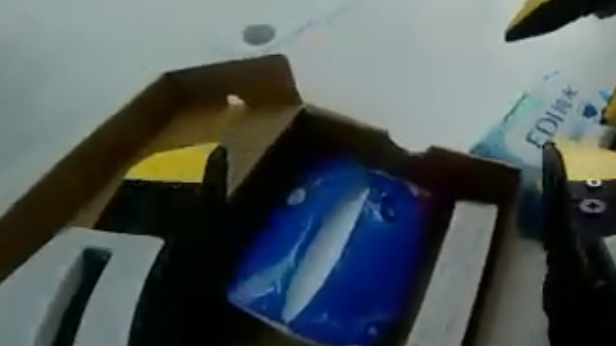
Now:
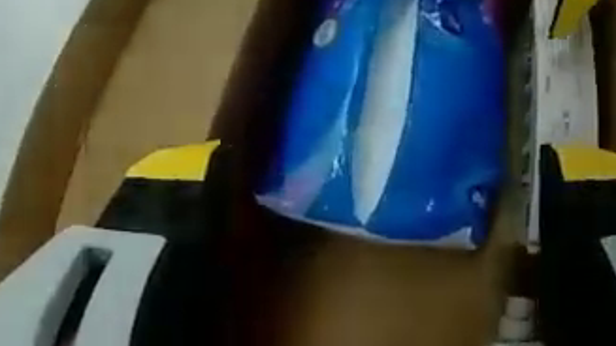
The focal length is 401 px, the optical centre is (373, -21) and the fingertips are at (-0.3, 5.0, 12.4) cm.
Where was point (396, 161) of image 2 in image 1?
[320, 290]
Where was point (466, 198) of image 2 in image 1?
[364, 328]
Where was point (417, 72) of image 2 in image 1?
[352, 238]
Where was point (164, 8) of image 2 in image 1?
[175, 138]
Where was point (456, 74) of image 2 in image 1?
[382, 246]
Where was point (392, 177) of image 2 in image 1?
[315, 299]
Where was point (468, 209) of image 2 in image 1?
[363, 336]
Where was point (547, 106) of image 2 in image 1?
[438, 281]
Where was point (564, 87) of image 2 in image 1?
[455, 271]
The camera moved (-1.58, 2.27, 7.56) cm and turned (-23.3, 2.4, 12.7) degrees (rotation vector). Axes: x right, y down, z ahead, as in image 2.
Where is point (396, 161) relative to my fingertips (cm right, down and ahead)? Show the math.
In image 1: (320, 290)
Lens distortion: too large to triangulate
Depth by eye ≈ 14.0 cm
Right of the camera ≈ 0.9 cm
Down from the camera ≈ 6.9 cm
Offset = (right, down, depth) - fingertips = (0.9, 6.9, 14.0) - (-0.3, 5.0, 12.4) = (1.2, 1.9, 1.6) cm
Between the fingers? no
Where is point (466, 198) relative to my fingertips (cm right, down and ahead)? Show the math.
In image 1: (364, 328)
Lens distortion: too large to triangulate
Depth by eye ≈ 13.9 cm
Right of the camera ≈ 3.7 cm
Down from the camera ≈ 8.7 cm
Offset = (right, down, depth) - fingertips = (3.7, 8.7, 13.9) - (-0.3, 5.0, 12.4) = (4.0, 3.7, 1.5) cm
Between the fingers? no
